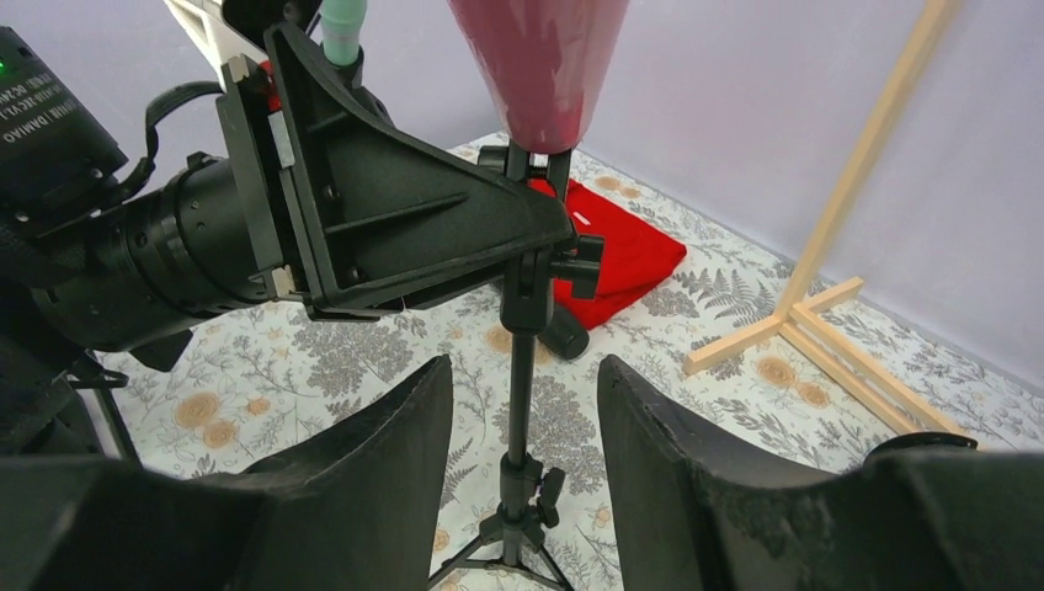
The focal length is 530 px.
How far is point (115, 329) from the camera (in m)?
0.21
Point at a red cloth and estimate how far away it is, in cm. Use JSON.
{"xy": [643, 255], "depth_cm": 65.0}
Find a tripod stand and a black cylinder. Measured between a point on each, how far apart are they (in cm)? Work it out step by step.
Tripod stand: pixel (570, 261), depth ≈ 19.6 cm
Black cylinder: pixel (168, 253), depth ≈ 19.3 cm
Offset in the image plane ≈ 14.7 cm
Depth offset = 19.6 - 19.3 = 0.3 cm
Straight-line distance = sqrt(offset in the image plane^2 + depth offset^2) = sqrt(14.7^2 + 0.3^2) = 14.7 cm
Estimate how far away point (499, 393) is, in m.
0.52
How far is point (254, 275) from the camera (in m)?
0.18
